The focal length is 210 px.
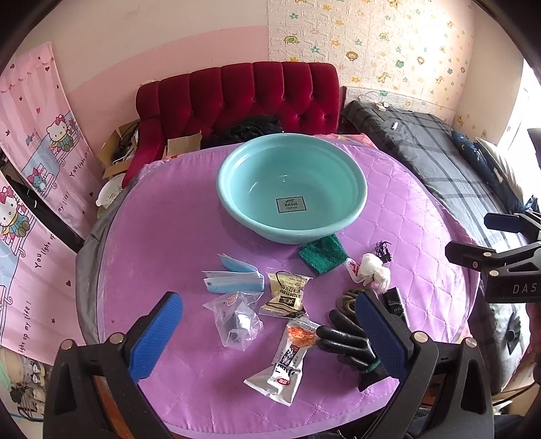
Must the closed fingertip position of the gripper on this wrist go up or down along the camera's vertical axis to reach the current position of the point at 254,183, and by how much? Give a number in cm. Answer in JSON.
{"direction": "up", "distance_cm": 14.5}

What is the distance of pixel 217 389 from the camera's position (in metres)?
0.250

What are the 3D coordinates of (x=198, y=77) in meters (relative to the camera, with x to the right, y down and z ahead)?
(-0.385, -0.885, 0.884)

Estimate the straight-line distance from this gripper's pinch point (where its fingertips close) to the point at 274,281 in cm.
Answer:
20.0

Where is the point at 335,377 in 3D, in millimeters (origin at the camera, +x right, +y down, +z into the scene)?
(108, 225, 255)

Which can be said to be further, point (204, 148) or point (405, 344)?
point (204, 148)

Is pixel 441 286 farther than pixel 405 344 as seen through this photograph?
Yes

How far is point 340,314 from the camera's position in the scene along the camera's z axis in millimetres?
291

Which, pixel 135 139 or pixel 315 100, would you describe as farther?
pixel 315 100

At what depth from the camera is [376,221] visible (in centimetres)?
40.5

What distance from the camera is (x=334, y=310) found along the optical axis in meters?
0.298

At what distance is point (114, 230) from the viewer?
0.400 meters

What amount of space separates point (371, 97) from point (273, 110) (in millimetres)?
808

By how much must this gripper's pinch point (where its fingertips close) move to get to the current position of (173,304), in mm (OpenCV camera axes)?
(-51, 4, -28)

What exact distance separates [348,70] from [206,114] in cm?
102.5

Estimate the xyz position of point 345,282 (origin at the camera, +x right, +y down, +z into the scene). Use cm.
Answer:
(13.9, 8.6, 34.4)

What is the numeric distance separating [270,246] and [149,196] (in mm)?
330

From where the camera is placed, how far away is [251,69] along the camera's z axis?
35.91 inches

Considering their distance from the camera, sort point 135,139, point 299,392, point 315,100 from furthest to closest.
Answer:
point 315,100
point 135,139
point 299,392

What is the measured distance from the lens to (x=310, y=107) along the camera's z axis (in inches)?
42.81

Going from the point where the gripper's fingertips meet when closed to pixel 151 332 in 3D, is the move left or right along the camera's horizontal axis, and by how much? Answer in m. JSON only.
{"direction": "left", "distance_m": 0.053}

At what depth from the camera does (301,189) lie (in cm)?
45.7

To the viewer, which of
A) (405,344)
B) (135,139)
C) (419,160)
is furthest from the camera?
(135,139)

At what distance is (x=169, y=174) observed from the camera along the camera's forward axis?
496 millimetres

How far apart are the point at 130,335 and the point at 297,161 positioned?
46.0 centimetres

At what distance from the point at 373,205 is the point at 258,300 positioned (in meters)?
0.325

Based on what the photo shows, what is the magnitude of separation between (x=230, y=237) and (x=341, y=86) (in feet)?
4.664
